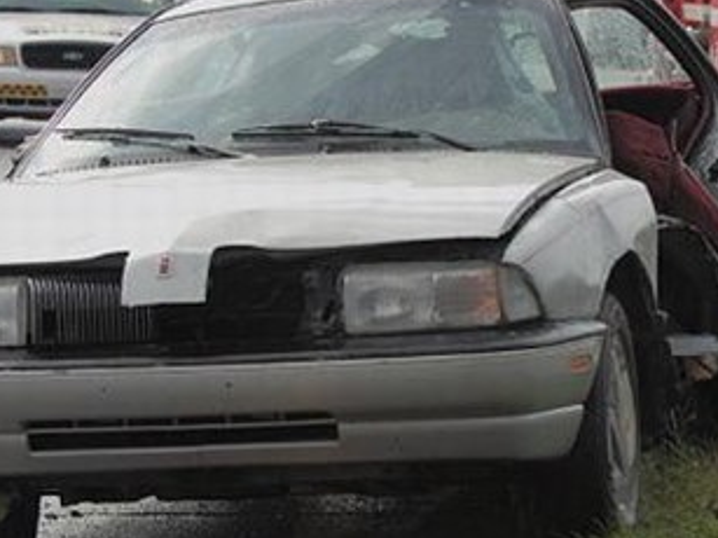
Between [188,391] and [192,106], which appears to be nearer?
[188,391]

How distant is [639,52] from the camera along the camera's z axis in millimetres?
9004

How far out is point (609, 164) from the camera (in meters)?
7.69

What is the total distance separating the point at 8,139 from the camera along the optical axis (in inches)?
972

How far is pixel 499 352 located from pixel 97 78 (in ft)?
7.31

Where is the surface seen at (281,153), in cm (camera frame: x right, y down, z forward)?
(-20, -30, 763)

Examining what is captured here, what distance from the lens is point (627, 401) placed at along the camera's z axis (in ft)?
23.4

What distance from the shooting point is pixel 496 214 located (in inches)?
264

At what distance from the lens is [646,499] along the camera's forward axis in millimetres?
7536

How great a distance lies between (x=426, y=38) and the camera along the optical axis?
314 inches

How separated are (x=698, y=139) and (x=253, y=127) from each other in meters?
1.91

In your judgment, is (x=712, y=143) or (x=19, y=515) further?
(x=712, y=143)

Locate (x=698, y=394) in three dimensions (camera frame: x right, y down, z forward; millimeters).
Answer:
(1007, 372, 8804)

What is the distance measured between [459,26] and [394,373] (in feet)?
5.96

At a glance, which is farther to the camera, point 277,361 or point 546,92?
point 546,92

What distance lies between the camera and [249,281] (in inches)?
261

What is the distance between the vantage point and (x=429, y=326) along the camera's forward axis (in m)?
6.53

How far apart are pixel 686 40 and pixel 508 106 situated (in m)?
1.36

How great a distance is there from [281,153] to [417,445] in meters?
1.34

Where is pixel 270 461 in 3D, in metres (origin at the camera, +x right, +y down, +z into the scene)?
(-0.20, 0.43, 6.58)

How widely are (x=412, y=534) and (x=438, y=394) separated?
1229 millimetres
